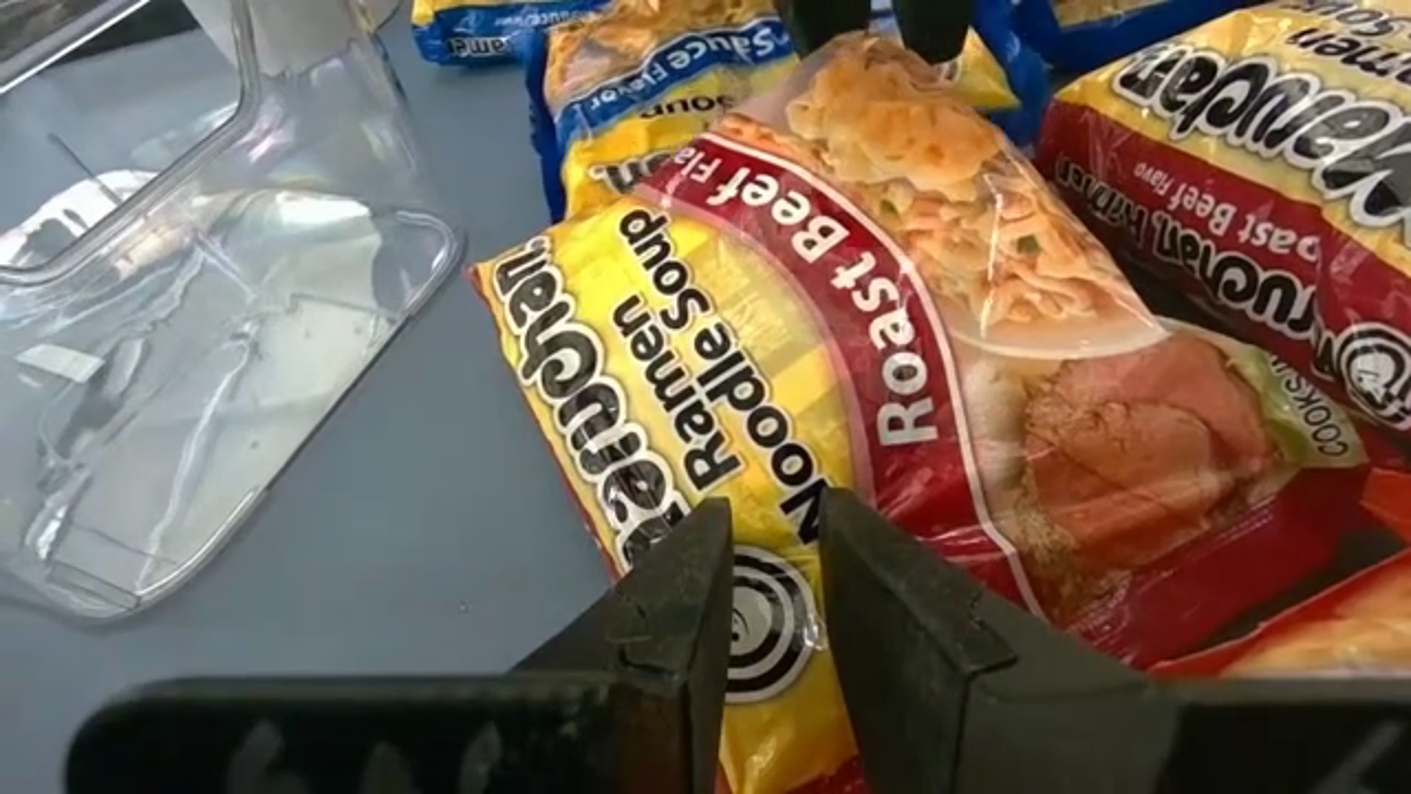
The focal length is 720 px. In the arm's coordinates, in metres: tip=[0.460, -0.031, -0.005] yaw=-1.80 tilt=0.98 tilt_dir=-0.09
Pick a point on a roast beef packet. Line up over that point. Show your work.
Roast beef packet: pixel (927, 420)
Going straight down, the gripper lands at: (777, 528)
Offset right in the image ≈ 0.024 m
Offset up in the image ≈ 0.011 m
Image right, in the arm's axes = (cos(yaw), sin(yaw)) = (cos(-1.80), sin(-1.80)) = (-0.227, -0.974)
Image up, in the arm's axes = (-sin(yaw), cos(yaw)) = (0.974, -0.227)
Move = offset right * image right + offset up * image up = 0.024 * (-0.227, -0.974) + 0.011 * (0.974, -0.227) = (0.005, -0.026) m
New position = tip + move = (0.460, -0.031) + (0.005, -0.026) = (0.465, -0.057) m
Length of the move = sqrt(0.005^2 + (-0.026)^2) = 0.026 m
Lined up already (within 0.02 m)? 0.026 >= 0.02, so no
